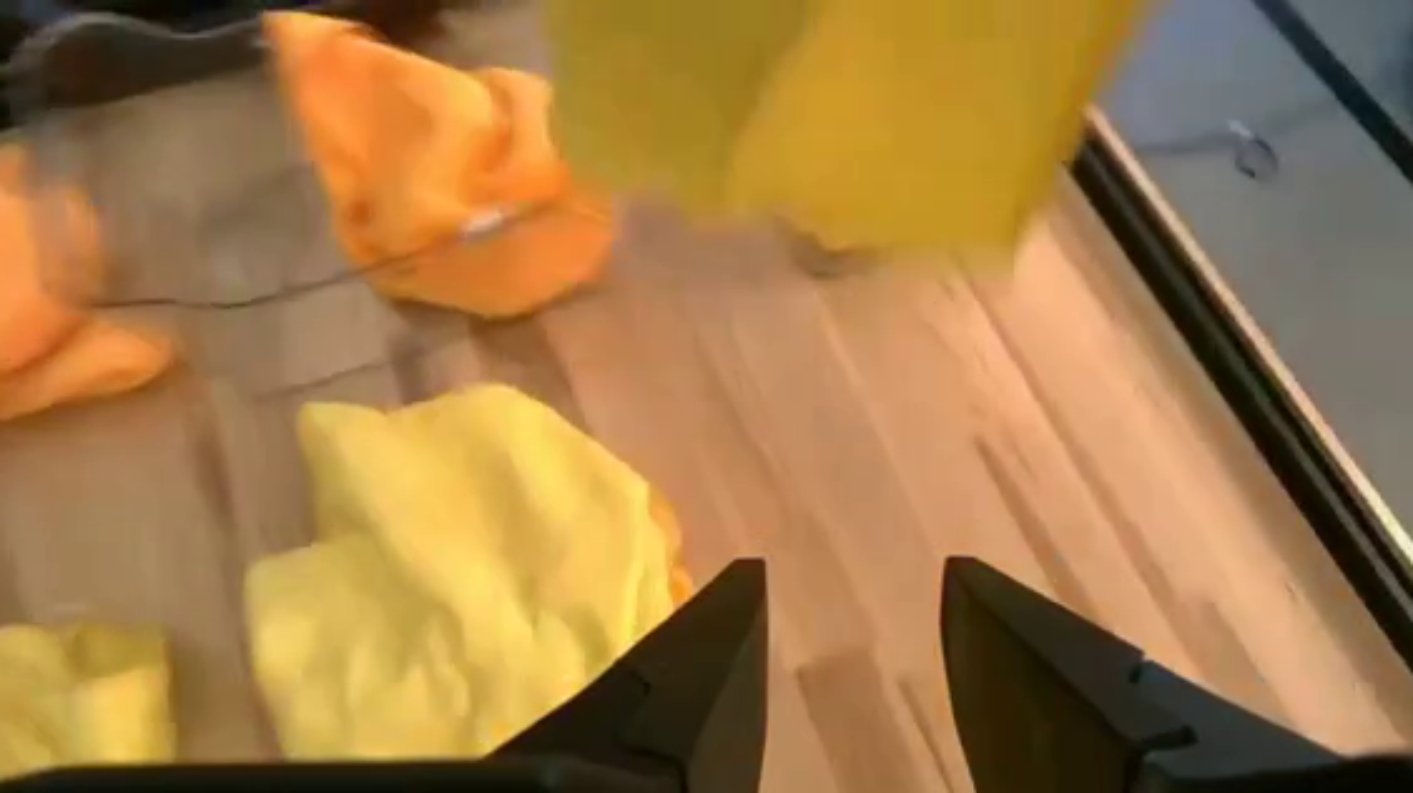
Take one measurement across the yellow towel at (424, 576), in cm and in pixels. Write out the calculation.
True size ≈ 18.0 cm
Endpoints: (246, 595), (675, 550)
Size in pixels = √((675 − 246)² + (595 − 550)²) = 431 px
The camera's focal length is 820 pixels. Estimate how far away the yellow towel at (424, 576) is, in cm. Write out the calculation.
Distance from the camera = focal length × true size / size in pixels = 820 × 18.0 / 431 = 34.2 cm
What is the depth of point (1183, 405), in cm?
44.2
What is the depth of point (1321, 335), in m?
1.47
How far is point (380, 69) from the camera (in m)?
0.40
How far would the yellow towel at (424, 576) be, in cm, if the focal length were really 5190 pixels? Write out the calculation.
Distance from the camera = focal length × true size / size in pixels = 5190 × 18.0 / 431 = 216.8 cm
